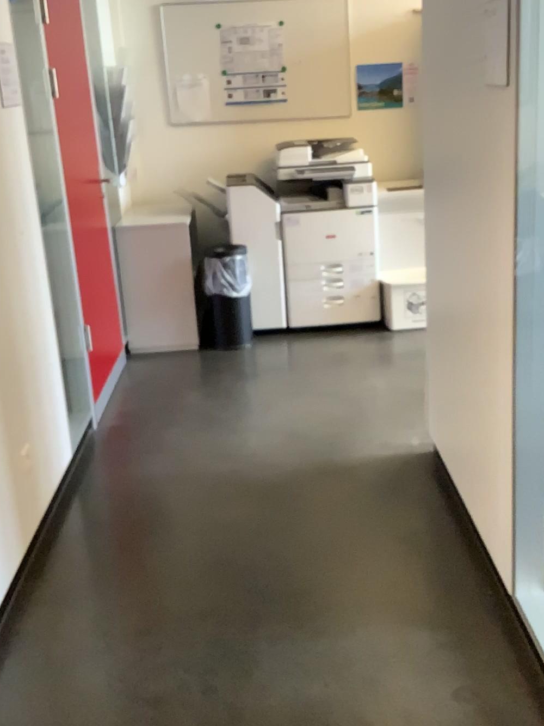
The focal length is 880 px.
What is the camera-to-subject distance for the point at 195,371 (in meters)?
4.80

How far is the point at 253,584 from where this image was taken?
2.82m

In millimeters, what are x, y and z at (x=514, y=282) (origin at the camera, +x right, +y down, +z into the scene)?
(623, -207, 2220)

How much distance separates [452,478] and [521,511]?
2.79 feet

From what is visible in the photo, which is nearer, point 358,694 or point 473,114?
point 358,694

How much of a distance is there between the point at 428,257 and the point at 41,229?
1447 millimetres

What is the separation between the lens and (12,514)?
9.27 ft

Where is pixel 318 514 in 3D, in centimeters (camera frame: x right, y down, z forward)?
(17, 55, 320)

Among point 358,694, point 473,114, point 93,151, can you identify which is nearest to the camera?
point 358,694

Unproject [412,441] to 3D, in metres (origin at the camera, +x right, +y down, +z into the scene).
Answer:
(0.60, 0.34, 3.77)

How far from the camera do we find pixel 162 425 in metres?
4.12

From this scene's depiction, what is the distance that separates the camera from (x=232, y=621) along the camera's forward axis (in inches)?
104

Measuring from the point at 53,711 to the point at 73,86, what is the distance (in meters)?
2.89

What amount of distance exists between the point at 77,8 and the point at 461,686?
11.9 feet

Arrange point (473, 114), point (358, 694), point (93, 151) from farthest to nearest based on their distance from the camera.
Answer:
point (93, 151) → point (473, 114) → point (358, 694)

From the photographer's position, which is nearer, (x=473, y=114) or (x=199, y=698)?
(x=199, y=698)

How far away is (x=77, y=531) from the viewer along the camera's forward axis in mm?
3223

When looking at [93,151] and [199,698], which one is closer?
[199,698]

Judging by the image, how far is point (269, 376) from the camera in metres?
4.65

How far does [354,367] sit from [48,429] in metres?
1.94

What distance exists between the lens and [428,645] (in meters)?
2.46

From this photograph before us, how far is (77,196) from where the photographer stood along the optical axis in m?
4.12

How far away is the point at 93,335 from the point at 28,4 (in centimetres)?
153
